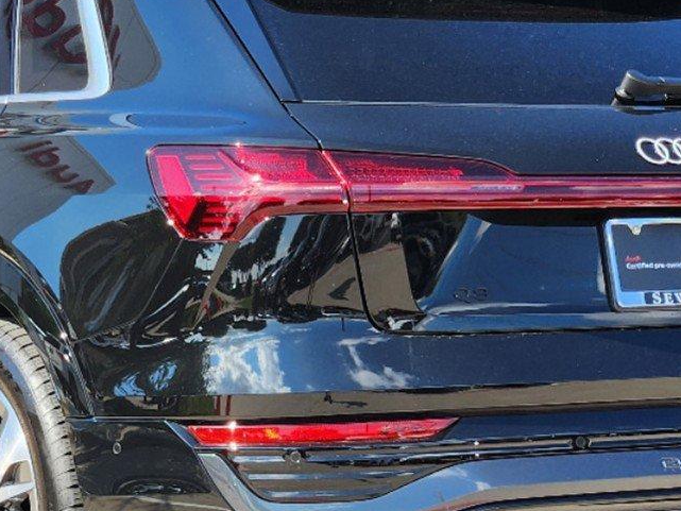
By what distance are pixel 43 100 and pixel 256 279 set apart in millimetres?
893

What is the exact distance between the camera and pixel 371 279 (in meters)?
4.70

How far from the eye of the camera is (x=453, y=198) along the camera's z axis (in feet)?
15.6

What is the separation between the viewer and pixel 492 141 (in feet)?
15.9

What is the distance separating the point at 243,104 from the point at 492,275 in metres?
0.61

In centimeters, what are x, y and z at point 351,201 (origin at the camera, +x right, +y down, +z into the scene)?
(2, -11, 469)

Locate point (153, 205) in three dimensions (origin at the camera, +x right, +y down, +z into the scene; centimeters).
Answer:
(-37, -10, 481)

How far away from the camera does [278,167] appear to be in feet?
15.4

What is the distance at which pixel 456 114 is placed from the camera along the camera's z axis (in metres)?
4.87

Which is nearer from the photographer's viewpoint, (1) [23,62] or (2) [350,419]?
(2) [350,419]

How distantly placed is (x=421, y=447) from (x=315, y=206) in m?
0.51

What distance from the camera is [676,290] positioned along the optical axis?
16.3 ft

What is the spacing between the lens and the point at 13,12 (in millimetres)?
5600

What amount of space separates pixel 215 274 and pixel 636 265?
34.6 inches

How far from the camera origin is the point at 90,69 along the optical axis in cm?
524

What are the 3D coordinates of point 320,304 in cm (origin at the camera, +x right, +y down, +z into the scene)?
(-4, 9, 467)

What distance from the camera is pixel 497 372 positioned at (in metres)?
4.73

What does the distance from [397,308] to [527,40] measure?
2.60 feet

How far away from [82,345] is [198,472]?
0.41 m
